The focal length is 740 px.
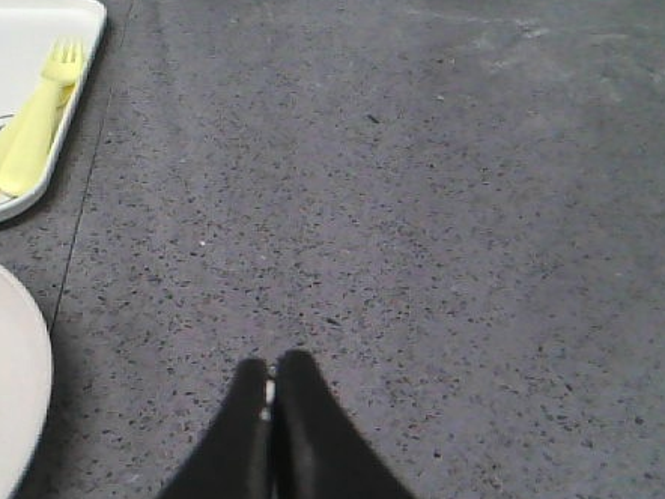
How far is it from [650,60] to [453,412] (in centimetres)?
36.1

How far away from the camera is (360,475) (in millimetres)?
80

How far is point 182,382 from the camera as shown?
0.308 meters

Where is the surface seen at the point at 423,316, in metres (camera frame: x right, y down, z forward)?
(0.041, 0.030, 0.346)

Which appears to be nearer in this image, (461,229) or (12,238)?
(12,238)

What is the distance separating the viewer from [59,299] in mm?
338

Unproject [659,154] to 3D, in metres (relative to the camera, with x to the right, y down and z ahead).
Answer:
(0.194, -0.058, 0.460)

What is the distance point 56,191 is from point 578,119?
324 mm

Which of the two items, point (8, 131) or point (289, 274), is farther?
point (8, 131)

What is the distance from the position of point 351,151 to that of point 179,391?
19.6 cm

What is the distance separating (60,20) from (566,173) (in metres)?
0.377

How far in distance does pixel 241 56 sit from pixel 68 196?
7.46 inches

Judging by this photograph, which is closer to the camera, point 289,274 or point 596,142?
point 289,274

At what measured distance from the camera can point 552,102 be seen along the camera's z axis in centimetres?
49.8

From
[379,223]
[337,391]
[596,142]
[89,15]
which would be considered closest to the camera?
[337,391]

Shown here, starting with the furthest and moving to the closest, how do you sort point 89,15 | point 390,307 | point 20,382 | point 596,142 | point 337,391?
point 89,15 → point 596,142 → point 390,307 → point 337,391 → point 20,382

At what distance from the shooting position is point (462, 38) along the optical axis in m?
0.564

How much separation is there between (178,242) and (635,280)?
0.224 metres

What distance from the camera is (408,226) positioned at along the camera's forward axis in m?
0.394

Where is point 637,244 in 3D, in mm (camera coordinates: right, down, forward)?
(154, -3, 395)

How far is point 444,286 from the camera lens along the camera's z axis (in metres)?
0.362

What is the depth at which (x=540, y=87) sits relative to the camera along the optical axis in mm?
513

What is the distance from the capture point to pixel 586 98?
0.505 meters
